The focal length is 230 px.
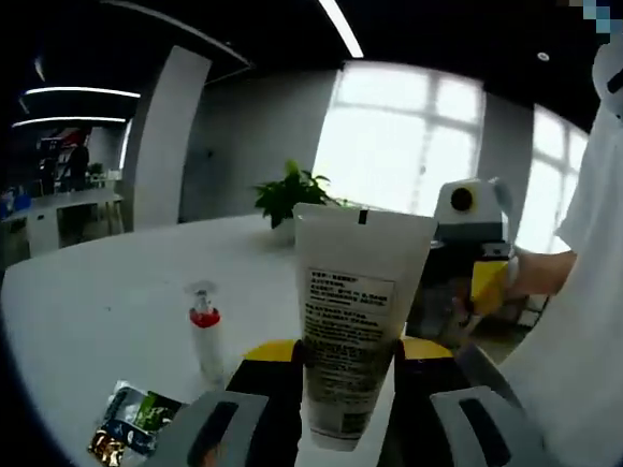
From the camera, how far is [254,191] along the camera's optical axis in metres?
2.712

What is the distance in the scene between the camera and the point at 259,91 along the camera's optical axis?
254.5 cm

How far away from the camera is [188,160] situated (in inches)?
120.58

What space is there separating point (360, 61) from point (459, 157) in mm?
1560

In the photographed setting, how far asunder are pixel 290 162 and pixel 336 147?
1.426m

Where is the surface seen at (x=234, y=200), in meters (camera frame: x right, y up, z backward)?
(-1.005, 0.433, -2.830)

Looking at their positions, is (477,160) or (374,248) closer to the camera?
(374,248)

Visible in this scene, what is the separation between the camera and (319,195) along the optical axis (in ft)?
3.407

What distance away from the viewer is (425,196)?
2.035 m

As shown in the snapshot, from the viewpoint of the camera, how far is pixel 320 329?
0.316 feet

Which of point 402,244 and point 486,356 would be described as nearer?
point 402,244

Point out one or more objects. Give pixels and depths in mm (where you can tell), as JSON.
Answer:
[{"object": "white table", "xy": [104, 301]}, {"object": "white tube", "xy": [353, 322], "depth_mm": 90}, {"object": "pump bottle", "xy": [205, 344], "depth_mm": 260}, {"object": "sachets", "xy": [126, 435]}]

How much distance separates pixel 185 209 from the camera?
3.183 metres

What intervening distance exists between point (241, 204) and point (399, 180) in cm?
190.1

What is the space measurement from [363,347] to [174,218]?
10.108 feet

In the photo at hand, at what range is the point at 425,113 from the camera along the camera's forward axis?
187.9 cm

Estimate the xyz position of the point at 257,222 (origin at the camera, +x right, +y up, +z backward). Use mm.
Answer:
(-345, 69, -1418)

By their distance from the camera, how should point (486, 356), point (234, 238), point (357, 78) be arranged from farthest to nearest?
point (357, 78) > point (234, 238) > point (486, 356)
